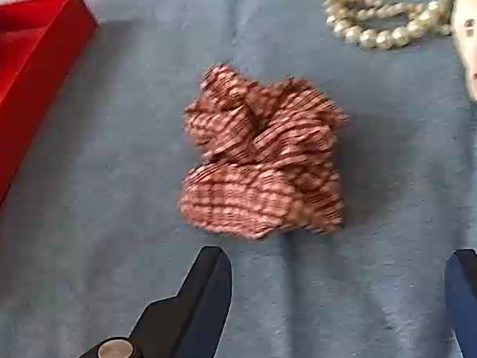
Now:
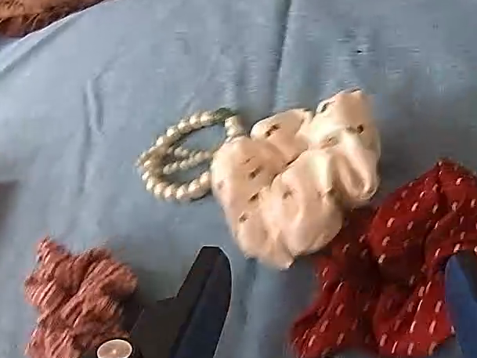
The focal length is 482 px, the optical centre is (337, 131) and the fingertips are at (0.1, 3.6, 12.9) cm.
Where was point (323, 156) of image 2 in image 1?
out of view
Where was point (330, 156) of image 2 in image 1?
out of view
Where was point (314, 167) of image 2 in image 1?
out of view
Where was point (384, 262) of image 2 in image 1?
out of view
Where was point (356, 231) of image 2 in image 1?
out of view
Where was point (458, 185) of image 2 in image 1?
out of view
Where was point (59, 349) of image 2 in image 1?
[255, 183]
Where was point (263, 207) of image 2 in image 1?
out of view
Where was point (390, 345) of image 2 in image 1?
out of view
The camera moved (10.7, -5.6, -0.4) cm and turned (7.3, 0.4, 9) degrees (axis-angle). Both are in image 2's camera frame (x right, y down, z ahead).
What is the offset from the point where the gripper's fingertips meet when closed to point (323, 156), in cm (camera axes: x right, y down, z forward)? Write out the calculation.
Match in image 1: out of view, so can't triangulate
Estimated depth: about 19.6 cm
Right of the camera = (x - centre x) * depth / focal length = (323 - 337) * 19.6 / 482 = -0.6 cm
Down from the camera = (y - centre y) * depth / focal length = (156 - 131) * 19.6 / 482 = 1.0 cm
From the fingertips = (right, down, depth) - fingertips = (-0.6, 1.0, 19.6) - (0.1, 3.6, 12.9) = (-0.7, -2.6, 6.7) cm
Would the fingertips close on that exact spot? no
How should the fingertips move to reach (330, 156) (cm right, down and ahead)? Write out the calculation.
Match in image 1: out of view, so can't triangulate
Estimated depth: about 19.4 cm
Right of the camera = (x - centre x) * depth / focal length = (330 - 337) * 19.4 / 482 = -0.3 cm
Down from the camera = (y - centre y) * depth / focal length = (156 - 131) * 19.4 / 482 = 1.0 cm
From the fingertips = (right, down, depth) - fingertips = (-0.3, 1.0, 19.4) - (0.1, 3.6, 12.9) = (-0.4, -2.6, 6.5) cm
Would the fingertips close on that exact spot? no
